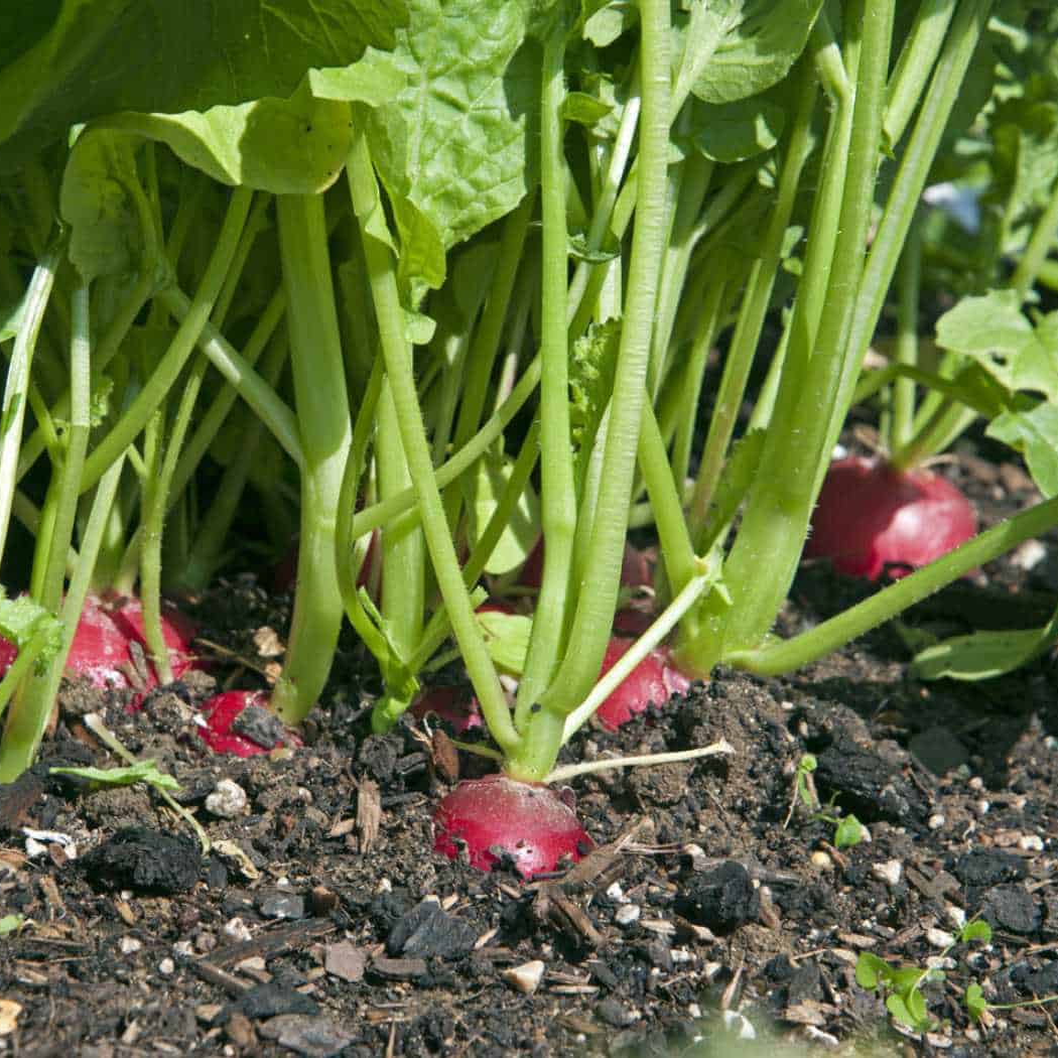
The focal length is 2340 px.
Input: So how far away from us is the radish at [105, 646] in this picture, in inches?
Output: About 17.5in.
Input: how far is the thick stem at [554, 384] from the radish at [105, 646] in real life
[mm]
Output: About 105mm.
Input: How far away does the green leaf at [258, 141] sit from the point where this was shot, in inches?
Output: About 15.2in.
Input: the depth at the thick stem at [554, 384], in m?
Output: About 0.397m.
